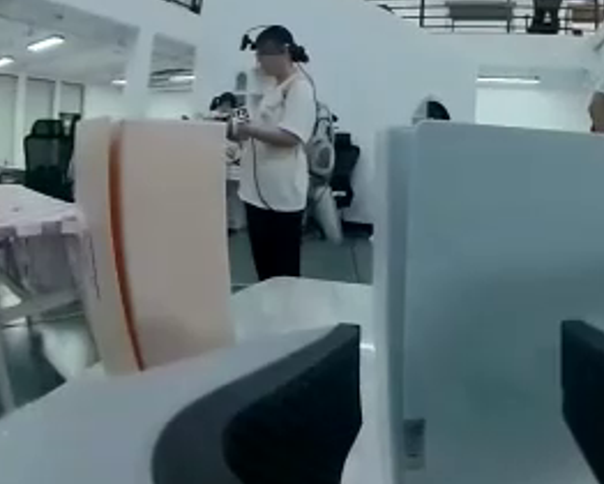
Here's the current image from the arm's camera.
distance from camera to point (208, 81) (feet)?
It's 15.2 feet away.

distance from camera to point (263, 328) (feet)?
It's 2.1 feet away.

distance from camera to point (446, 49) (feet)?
It's 10.2 feet away.

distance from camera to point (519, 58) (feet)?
It's 12.5 feet away.

